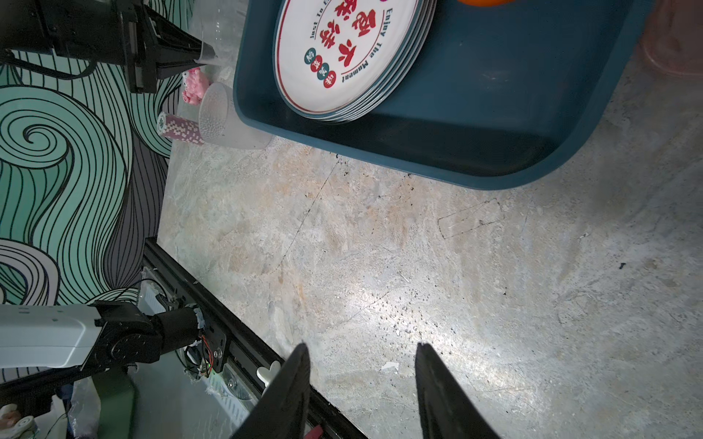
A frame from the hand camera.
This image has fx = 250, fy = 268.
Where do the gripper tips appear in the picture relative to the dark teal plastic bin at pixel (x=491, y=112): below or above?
Below.

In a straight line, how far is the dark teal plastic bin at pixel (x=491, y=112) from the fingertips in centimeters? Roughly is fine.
Approx. 21 centimeters.

